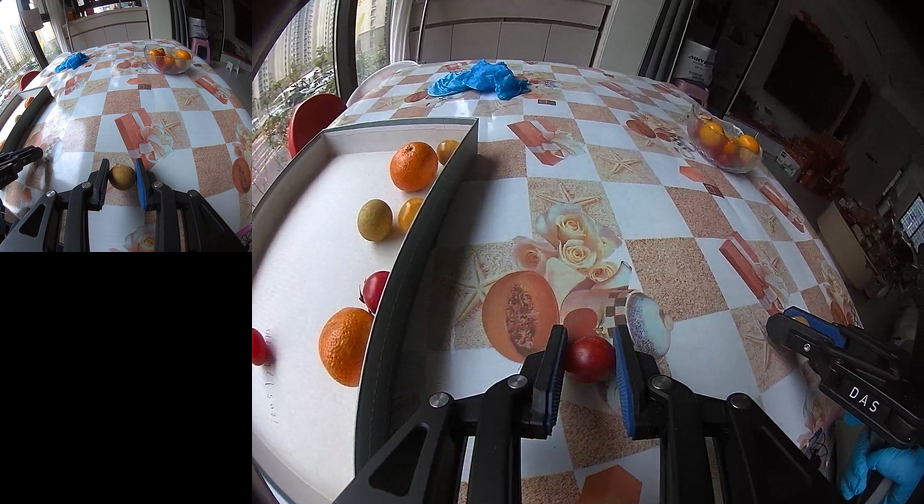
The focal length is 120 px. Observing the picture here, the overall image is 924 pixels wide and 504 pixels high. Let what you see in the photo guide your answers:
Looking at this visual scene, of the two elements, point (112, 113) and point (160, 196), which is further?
point (112, 113)

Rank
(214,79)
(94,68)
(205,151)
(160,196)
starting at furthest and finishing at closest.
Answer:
(94,68) > (214,79) > (205,151) > (160,196)

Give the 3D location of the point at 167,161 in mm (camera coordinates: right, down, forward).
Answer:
(49, 42, 132)

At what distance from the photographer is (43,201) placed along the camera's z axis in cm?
5.1

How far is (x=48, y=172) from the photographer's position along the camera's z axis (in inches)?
5.48

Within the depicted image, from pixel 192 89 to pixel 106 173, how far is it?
0.225 m

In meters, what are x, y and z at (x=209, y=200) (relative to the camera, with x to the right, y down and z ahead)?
(0.096, 0.082, 0.090)

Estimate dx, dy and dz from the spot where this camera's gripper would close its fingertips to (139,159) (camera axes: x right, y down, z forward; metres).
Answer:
(0.018, -0.010, -0.011)

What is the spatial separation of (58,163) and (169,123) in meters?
0.172

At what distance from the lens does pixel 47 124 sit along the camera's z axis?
202 millimetres

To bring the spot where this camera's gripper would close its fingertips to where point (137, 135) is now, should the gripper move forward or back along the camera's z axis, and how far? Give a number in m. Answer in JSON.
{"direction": "forward", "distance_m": 0.034}

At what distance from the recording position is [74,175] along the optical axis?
0.134m

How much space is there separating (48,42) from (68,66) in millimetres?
1542

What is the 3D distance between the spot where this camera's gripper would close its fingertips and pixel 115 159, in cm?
1.7

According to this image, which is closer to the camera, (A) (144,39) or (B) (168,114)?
(B) (168,114)

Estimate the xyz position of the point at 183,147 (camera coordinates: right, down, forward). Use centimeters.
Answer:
(7.4, 2.6, 14.0)

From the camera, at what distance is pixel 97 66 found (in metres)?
0.341

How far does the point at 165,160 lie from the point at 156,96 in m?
0.119

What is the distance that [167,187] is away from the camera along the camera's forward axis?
73mm

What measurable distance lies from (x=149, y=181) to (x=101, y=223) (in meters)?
0.076

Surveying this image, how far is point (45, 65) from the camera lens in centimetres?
108.7

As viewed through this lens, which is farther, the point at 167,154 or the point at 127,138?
the point at 127,138

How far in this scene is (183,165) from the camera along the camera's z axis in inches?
4.92

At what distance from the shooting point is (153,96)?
208mm

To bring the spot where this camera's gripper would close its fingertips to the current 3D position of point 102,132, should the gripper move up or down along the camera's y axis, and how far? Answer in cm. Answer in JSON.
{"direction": "up", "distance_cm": 3.4}

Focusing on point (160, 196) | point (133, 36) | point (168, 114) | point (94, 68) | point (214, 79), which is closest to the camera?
point (160, 196)
